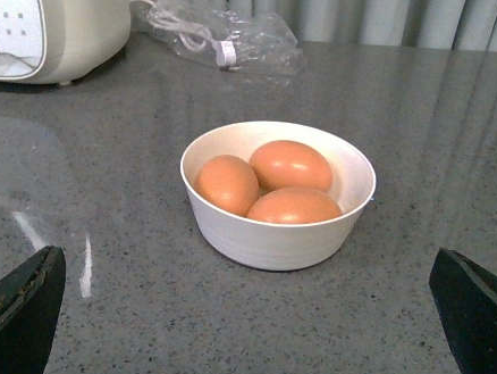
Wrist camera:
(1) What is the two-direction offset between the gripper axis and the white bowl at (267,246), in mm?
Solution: 25 mm right; 89 mm down
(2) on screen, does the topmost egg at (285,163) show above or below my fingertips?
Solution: above
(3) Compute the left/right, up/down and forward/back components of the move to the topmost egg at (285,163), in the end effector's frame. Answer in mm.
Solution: 44 mm right; 79 mm down; 178 mm forward
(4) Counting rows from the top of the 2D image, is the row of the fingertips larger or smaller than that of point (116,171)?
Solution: larger
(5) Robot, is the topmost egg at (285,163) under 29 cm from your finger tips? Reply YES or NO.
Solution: YES
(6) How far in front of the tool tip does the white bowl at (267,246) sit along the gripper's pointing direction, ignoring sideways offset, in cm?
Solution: 10.9 cm
